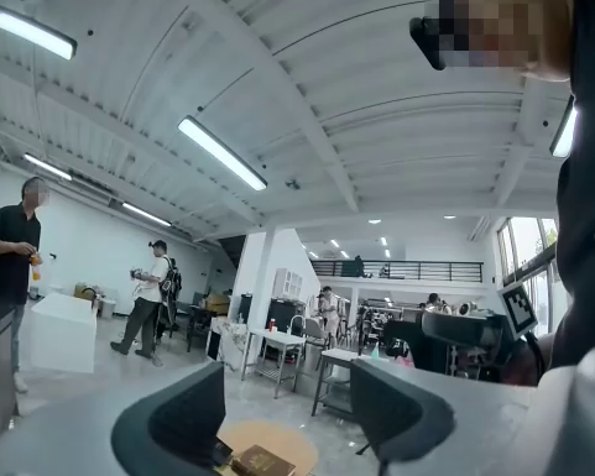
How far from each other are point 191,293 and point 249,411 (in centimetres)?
439.3

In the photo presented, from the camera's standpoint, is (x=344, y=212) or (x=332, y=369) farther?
(x=344, y=212)

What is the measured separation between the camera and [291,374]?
224.9 cm

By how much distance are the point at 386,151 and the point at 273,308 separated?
277.0cm

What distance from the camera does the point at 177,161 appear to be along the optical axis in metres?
2.308

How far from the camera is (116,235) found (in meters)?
3.493

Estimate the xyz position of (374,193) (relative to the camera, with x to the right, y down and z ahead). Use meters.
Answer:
(1.056, -0.636, 2.505)

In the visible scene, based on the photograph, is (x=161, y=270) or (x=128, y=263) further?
(x=128, y=263)

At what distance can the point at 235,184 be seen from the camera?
2.839 meters

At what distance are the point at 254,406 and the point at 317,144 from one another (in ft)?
9.262

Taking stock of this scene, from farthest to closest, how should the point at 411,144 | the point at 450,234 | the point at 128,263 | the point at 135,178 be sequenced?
the point at 450,234
the point at 128,263
the point at 135,178
the point at 411,144

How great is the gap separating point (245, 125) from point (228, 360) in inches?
123.20

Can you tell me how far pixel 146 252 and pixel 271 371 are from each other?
4.399 m

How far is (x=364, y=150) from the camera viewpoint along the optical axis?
1.882 metres

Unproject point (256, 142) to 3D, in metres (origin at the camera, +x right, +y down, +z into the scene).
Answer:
(-0.446, -1.088, 2.011)

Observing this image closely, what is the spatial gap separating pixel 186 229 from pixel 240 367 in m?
3.945

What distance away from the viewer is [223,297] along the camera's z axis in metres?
3.789

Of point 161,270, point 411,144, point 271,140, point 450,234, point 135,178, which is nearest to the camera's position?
point 411,144

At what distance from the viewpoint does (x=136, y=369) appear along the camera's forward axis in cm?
146.0

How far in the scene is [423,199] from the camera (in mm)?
2203

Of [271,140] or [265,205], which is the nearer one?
[271,140]

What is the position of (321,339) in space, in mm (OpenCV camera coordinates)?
(404, 1653, 2735)

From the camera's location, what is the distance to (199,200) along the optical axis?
11.265ft
